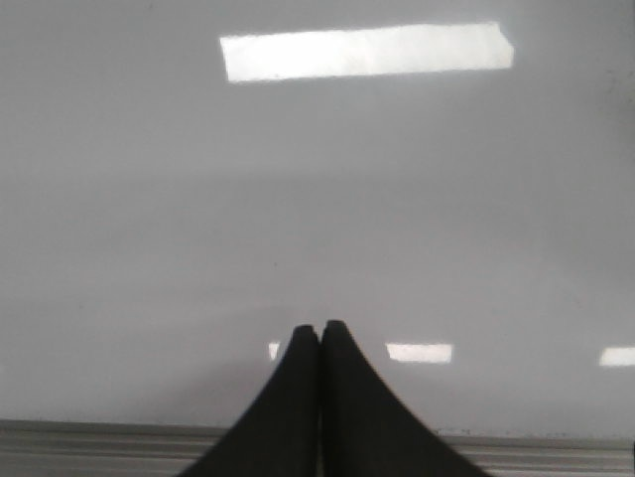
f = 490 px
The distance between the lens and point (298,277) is 18.3 cm.
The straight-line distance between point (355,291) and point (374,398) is 10.1 cm.
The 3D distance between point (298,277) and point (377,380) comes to 9.9 cm.
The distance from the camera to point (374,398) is 8.0 cm.
